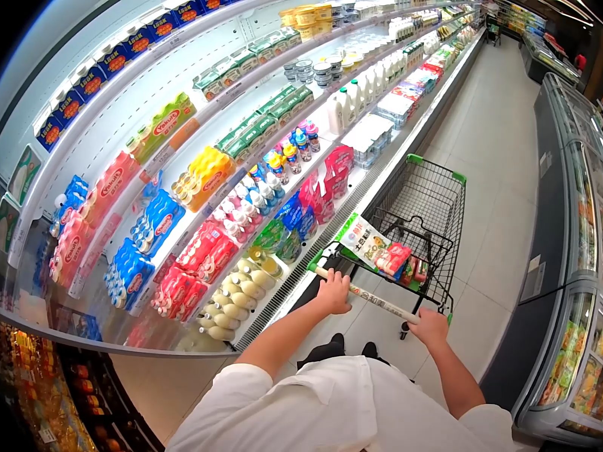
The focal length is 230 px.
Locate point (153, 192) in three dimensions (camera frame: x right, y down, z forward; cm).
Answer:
(-64.4, -15.0, 85.1)

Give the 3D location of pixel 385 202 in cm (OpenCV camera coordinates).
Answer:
(57.7, -16.5, 152.6)

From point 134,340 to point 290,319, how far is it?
92.9 centimetres

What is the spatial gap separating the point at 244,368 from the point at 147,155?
1.882 feet

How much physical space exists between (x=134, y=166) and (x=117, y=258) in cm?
42.1

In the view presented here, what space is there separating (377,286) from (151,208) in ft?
5.418

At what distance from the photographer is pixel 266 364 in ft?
1.321

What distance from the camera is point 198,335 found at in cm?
101.0

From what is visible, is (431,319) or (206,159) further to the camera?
(206,159)

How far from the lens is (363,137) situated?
4.713ft

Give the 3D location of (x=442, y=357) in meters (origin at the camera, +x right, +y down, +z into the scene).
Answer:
(0.369, 0.351, 0.463)

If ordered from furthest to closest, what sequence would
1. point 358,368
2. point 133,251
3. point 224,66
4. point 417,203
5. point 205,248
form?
1. point 417,203
2. point 205,248
3. point 133,251
4. point 224,66
5. point 358,368

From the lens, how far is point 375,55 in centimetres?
109.4

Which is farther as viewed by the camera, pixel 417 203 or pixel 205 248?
pixel 417 203

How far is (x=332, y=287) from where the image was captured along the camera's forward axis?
2.314 ft

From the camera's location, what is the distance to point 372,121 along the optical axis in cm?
150.1

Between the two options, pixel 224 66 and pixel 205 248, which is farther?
pixel 205 248

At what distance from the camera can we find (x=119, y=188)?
0.492 metres

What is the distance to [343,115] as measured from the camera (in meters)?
1.204

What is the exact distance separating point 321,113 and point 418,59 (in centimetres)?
154.0

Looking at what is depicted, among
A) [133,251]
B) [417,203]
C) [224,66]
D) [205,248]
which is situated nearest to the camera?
[224,66]

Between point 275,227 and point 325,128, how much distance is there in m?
0.643

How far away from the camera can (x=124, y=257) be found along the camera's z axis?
672mm
